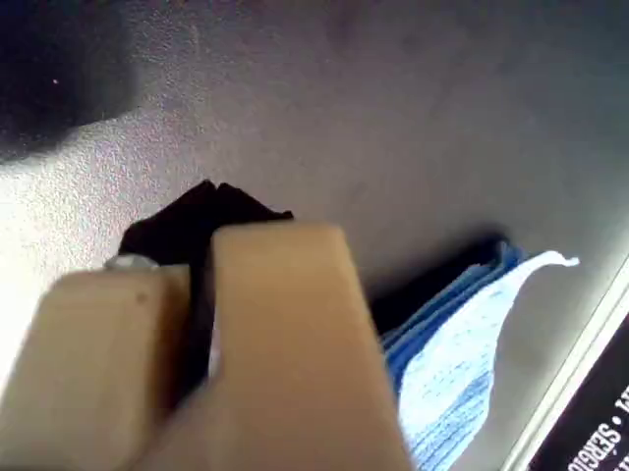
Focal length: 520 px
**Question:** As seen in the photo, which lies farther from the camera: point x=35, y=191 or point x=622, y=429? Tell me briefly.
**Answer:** Point x=622, y=429 is further.

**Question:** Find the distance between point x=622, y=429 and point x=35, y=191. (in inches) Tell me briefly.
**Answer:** I get 30.6 in.

